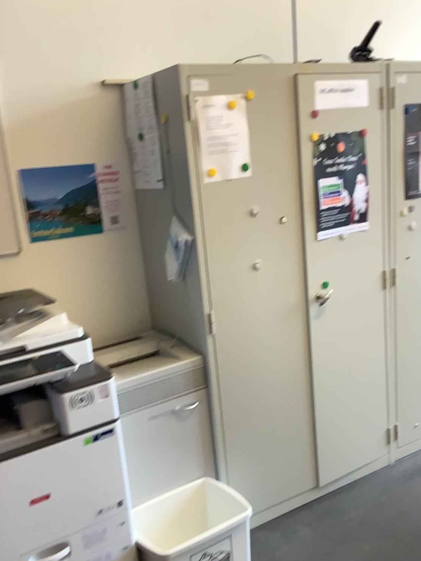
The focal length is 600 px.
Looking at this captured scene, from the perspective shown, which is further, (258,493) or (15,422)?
(258,493)

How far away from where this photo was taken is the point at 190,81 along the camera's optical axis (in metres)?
2.15

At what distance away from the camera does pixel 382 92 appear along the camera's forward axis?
267 cm

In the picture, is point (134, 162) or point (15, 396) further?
point (134, 162)

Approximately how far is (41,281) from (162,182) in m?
0.65

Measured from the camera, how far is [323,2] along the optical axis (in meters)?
3.07

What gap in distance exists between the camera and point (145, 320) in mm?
2699

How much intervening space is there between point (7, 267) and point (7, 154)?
0.44 m

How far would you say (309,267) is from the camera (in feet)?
8.30

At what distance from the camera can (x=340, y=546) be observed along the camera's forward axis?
94.0 inches

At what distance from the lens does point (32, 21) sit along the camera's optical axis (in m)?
2.33

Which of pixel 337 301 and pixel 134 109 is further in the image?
pixel 337 301

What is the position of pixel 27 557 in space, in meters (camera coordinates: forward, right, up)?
(1.83, -0.57, -0.86)

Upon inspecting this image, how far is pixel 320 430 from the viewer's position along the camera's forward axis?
270 centimetres

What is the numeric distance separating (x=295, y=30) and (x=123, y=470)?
2211 mm

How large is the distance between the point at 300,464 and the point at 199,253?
1120 mm

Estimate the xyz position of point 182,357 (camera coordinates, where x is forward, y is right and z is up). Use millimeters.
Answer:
(2371, -111, -306)

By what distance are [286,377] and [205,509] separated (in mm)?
641

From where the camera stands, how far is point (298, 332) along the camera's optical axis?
100 inches

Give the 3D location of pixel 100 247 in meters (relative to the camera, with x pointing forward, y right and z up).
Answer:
(2.59, -0.47, 0.14)

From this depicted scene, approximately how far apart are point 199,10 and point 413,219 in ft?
4.52

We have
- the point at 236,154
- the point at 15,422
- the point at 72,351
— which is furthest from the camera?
the point at 236,154

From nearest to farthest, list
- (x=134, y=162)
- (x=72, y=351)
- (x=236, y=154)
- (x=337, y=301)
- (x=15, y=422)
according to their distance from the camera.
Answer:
(x=15, y=422)
(x=72, y=351)
(x=236, y=154)
(x=134, y=162)
(x=337, y=301)
